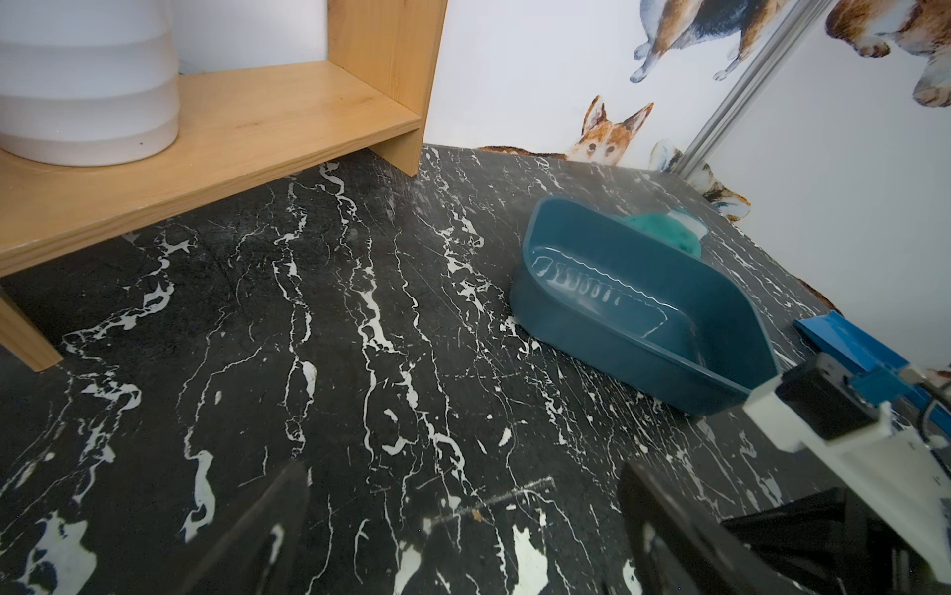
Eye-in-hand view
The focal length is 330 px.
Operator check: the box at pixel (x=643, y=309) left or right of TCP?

Right.

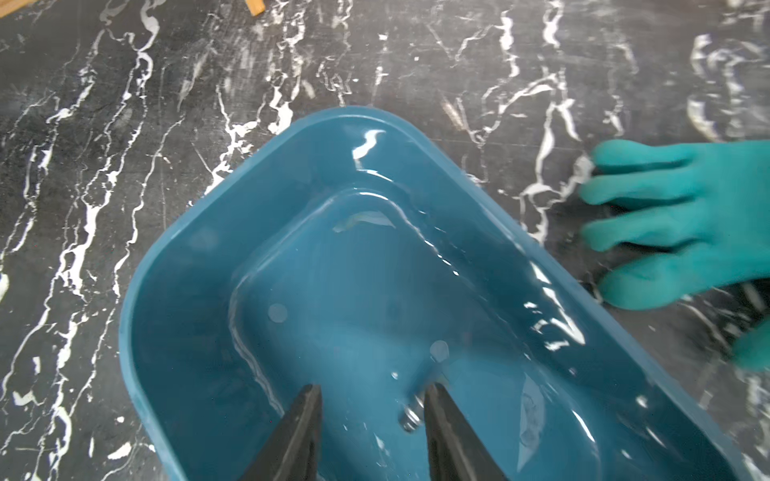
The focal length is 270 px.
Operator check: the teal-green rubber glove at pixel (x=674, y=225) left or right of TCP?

Right.

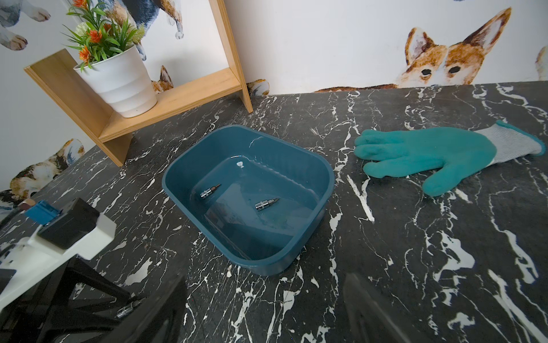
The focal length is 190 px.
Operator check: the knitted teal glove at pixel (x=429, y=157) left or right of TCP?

Right.

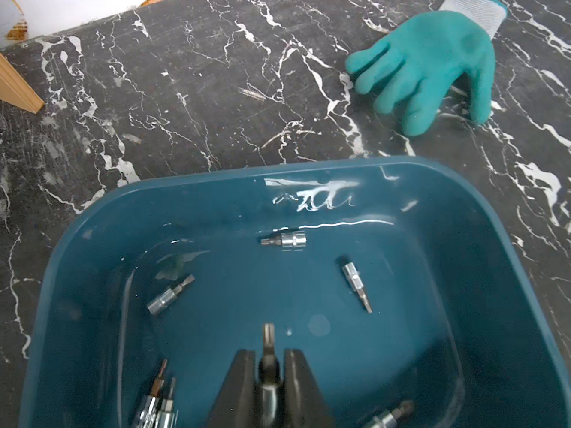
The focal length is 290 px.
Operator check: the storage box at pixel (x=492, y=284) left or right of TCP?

Right.

